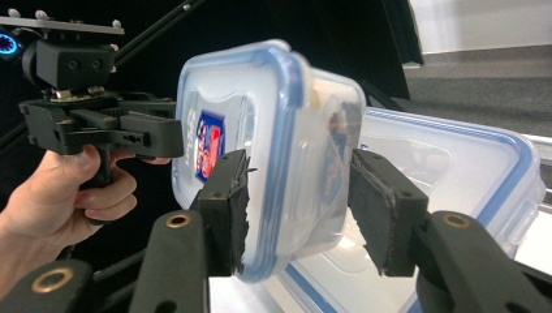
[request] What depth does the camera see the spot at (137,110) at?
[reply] The distance from the camera to the spot at (137,110) is 0.225 m.
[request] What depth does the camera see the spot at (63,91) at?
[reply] The distance from the camera to the spot at (63,91) is 0.206 m.
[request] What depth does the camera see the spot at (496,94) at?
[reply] The distance from the camera to the spot at (496,94) is 1.283 m.
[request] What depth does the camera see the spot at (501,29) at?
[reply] The distance from the camera to the spot at (501,29) is 1.329 m.
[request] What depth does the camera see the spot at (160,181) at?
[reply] The distance from the camera to the spot at (160,181) is 1.247 m.
